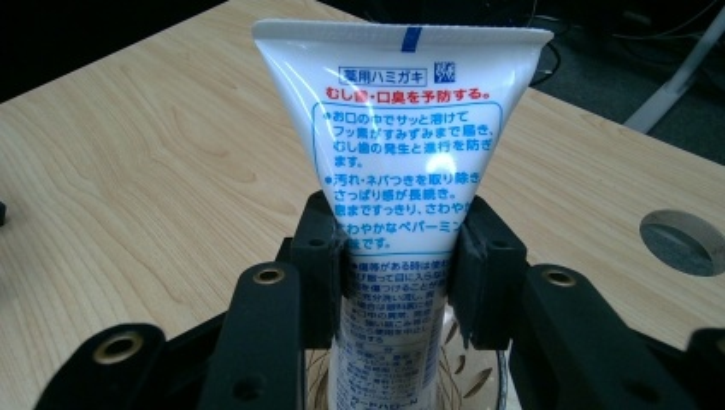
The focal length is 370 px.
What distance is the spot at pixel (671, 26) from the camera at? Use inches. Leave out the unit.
58.3
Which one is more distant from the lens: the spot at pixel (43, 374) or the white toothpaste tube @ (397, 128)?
spot at pixel (43, 374)
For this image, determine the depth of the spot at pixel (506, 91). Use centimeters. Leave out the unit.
8.0
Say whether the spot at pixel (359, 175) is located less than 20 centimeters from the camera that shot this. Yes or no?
yes
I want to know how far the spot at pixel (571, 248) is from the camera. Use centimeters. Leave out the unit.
23.7
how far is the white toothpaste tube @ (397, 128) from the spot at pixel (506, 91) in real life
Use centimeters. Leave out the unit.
2.5
